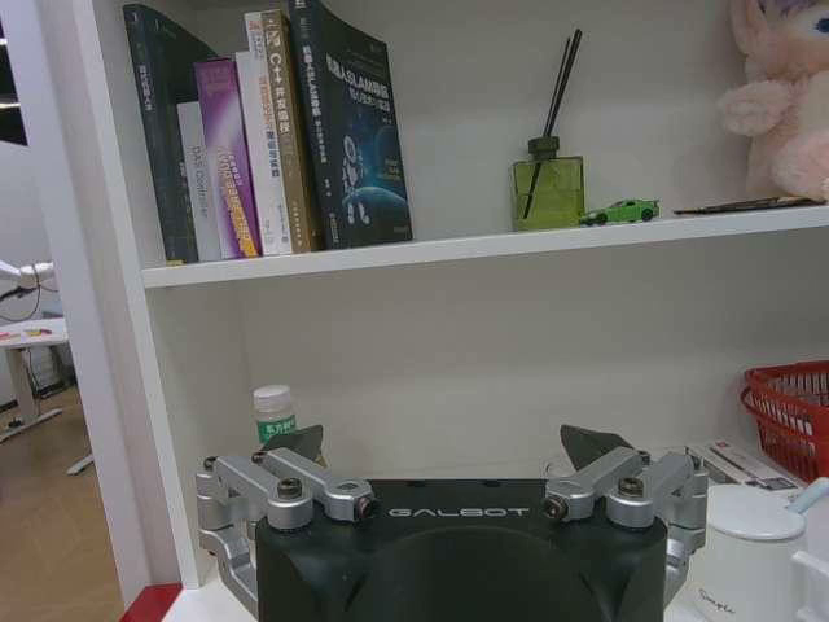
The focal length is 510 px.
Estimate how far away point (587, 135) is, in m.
0.687
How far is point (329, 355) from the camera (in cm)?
74.1
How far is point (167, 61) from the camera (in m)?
0.523
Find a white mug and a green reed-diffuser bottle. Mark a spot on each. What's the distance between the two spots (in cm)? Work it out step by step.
White mug: pixel (749, 573), depth ~ 40.7 cm
Green reed-diffuser bottle: pixel (548, 182), depth ~ 66.2 cm
Difference across the image ~ 39.3 cm
Depth difference = 66.2 - 40.7 = 25.5 cm
Straight-line distance = sqrt(difference across the image**2 + depth difference**2) = sqrt(39.3**2 + 25.5**2) = 46.8 cm
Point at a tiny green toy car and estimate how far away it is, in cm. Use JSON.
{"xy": [631, 210], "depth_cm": 45.6}
